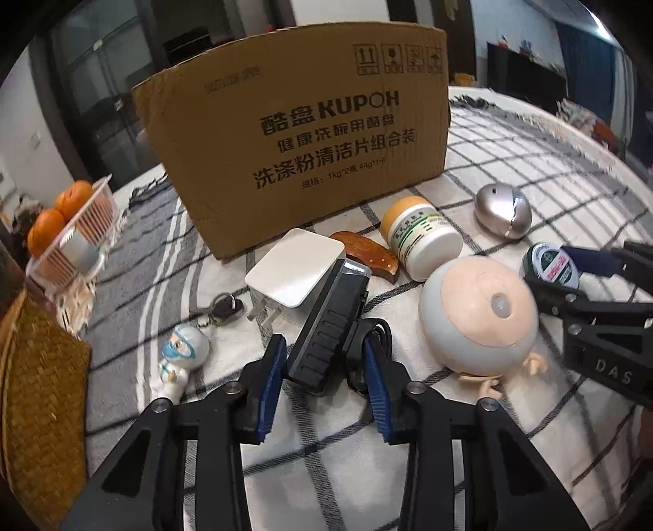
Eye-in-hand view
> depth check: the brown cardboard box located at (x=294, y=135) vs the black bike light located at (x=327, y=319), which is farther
That would be the brown cardboard box.
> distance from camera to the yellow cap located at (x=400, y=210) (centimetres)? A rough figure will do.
Approximately 14 cm.
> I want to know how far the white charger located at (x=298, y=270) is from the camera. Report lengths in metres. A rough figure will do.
Estimated at 0.14 m.
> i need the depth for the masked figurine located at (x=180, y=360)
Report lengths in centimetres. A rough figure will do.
About 12 cm.
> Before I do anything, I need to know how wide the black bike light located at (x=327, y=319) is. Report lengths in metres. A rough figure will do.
0.02 m or so.
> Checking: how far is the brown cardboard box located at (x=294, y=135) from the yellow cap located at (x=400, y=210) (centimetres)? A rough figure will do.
About 8 cm.
